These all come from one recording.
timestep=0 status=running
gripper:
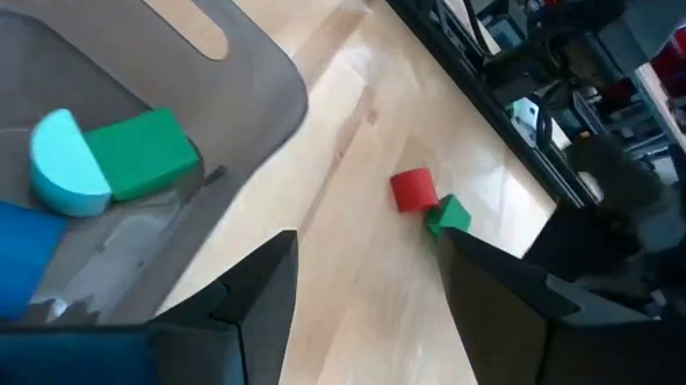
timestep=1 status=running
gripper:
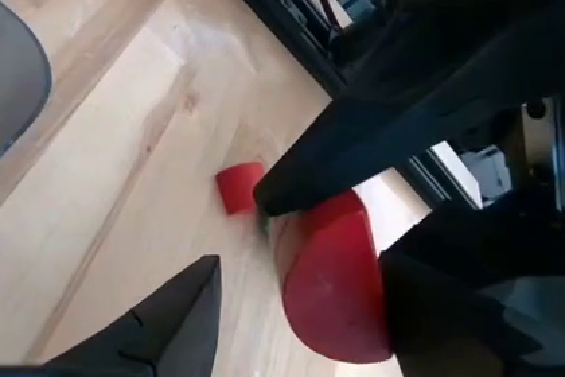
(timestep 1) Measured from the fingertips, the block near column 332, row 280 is 1.4 centimetres away.
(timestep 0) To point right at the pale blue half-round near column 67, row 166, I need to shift 10.3 centimetres to the left and 1.3 centimetres up.
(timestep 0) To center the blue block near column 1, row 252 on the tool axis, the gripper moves 11.5 centimetres to the left and 0.8 centimetres down.
